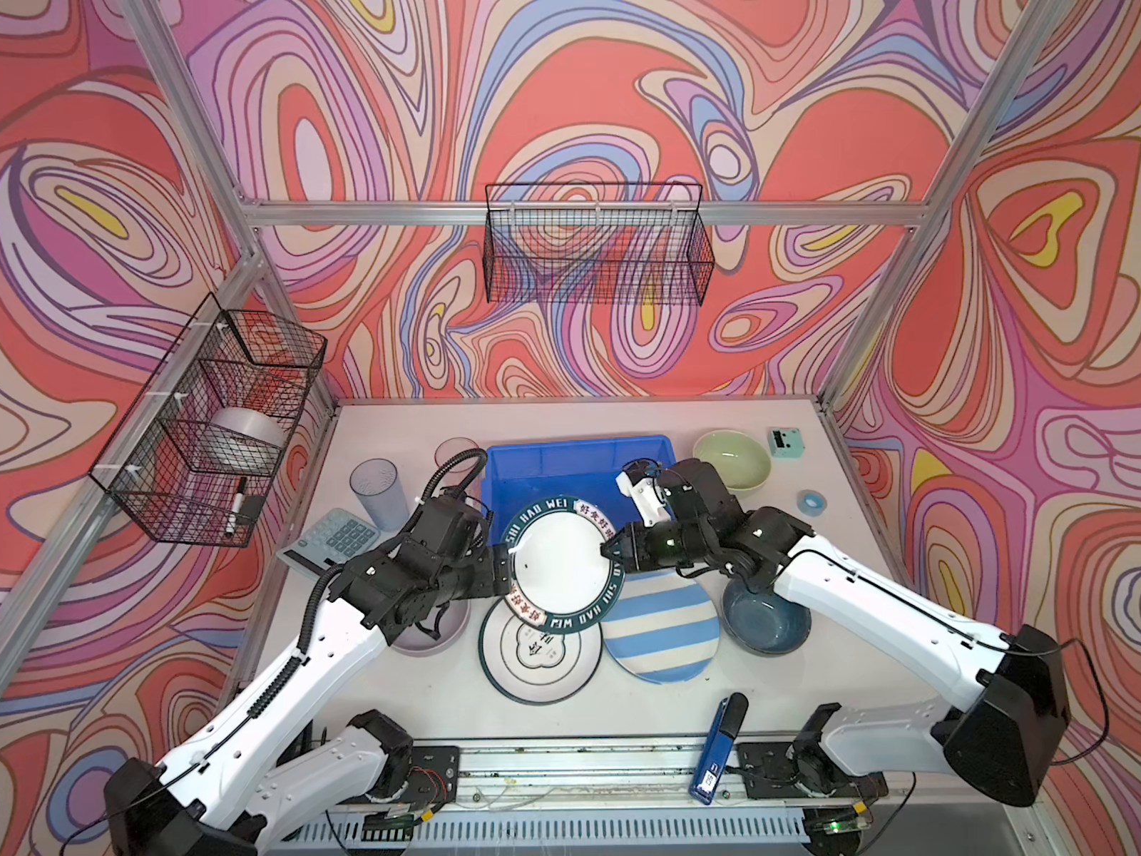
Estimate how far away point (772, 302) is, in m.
1.100
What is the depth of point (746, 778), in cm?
73.8
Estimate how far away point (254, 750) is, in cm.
40.6
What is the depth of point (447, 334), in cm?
114.4
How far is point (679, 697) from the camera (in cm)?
82.0
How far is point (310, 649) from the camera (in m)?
0.459
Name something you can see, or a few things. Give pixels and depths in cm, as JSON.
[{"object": "blue black handheld tool", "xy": [705, 784], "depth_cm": 71.0}, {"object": "small mint timer box", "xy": [787, 442], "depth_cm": 113.5}, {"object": "white tape roll", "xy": [253, 441], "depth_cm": 71.6}, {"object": "blue tape roll", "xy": [807, 510], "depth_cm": 104.3}]
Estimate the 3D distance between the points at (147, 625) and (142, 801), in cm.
43.0
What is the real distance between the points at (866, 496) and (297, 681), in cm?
113.0
